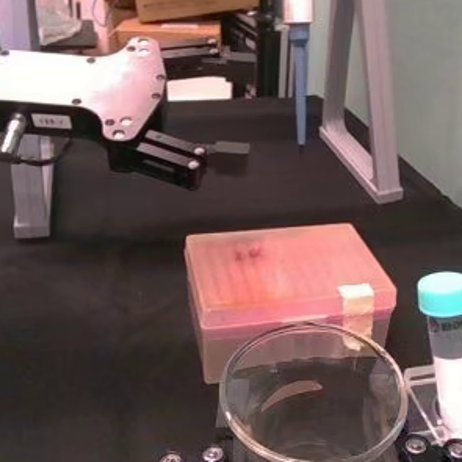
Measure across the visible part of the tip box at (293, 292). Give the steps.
True size: about 12.1 cm
Edge pixels: (192, 311), (387, 275)
Size in the image = sqrt((387 - 192)^2 + (311 - 275)^2) = 198 px
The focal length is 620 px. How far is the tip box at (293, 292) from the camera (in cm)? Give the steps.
Distance = focal length * true size / size in the image = 620 * 12.1 / 198 = 37.9 cm
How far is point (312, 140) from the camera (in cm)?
69.3
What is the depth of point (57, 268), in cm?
44.8
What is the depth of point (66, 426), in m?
0.324
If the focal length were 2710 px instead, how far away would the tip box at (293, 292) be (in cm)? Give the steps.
Distance = focal length * true size / size in the image = 2710 * 12.1 / 198 = 165.6 cm
